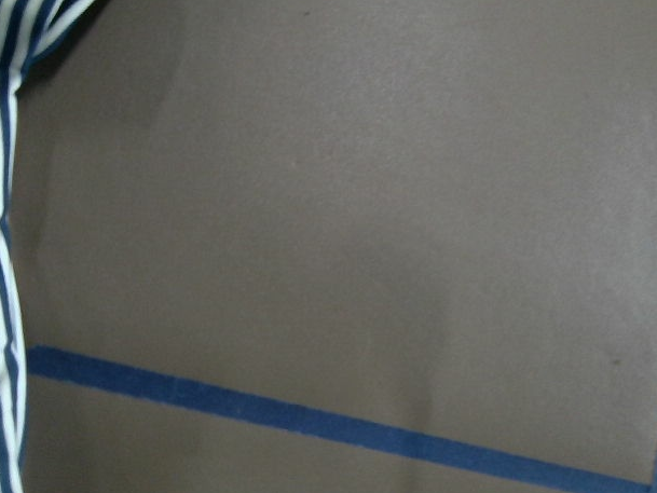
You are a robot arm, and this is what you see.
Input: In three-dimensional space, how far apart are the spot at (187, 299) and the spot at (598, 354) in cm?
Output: Around 17.7 centimetres.
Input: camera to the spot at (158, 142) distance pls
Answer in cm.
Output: About 17.9 centimetres.
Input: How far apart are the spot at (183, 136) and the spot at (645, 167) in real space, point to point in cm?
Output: approx 21.0 centimetres
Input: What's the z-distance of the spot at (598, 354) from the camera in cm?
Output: Approximately 22.0 centimetres.
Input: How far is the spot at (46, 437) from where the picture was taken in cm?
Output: Roughly 16.3 centimetres from the viewpoint.
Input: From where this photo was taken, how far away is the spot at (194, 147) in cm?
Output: That's 18.2 centimetres.
